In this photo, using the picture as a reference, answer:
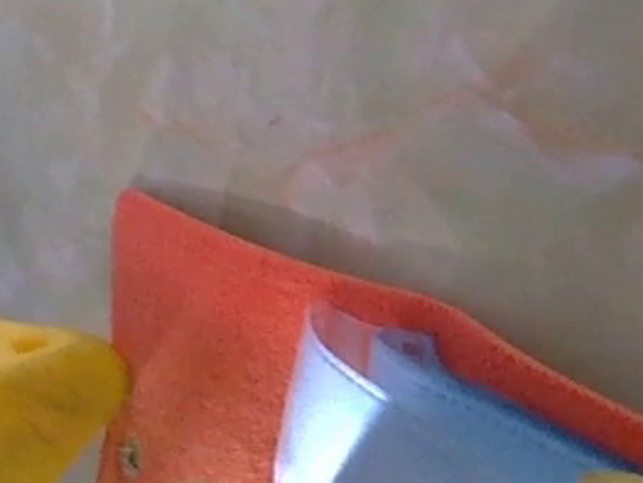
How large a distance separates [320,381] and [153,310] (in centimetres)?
4.7

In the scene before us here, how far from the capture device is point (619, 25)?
10.5 cm

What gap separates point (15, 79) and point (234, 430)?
93mm

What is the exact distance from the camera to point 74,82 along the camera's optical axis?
188 millimetres

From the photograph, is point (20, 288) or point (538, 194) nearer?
point (538, 194)

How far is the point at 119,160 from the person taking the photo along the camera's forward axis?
0.182 meters

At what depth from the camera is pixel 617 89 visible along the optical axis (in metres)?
0.107

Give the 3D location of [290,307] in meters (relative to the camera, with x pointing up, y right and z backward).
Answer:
(-0.010, -0.004, -0.148)

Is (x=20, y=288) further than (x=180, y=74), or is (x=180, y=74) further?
(x=20, y=288)

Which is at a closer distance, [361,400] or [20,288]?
[361,400]

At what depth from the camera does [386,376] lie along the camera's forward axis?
13.2cm

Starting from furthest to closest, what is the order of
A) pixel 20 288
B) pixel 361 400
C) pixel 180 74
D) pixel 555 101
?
pixel 20 288
pixel 180 74
pixel 361 400
pixel 555 101

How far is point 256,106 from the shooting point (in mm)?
151

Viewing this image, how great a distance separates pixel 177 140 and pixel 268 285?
34mm

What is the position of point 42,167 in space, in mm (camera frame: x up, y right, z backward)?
(16, -58, -202)

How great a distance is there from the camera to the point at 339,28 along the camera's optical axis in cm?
13.6

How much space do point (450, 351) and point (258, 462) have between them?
0.146ft

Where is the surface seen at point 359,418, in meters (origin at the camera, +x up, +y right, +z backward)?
(-0.024, 0.005, -0.136)

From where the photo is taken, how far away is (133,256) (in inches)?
7.09

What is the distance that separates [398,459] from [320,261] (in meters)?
0.032

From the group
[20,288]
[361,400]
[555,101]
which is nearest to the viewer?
[555,101]

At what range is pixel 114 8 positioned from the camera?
0.175m
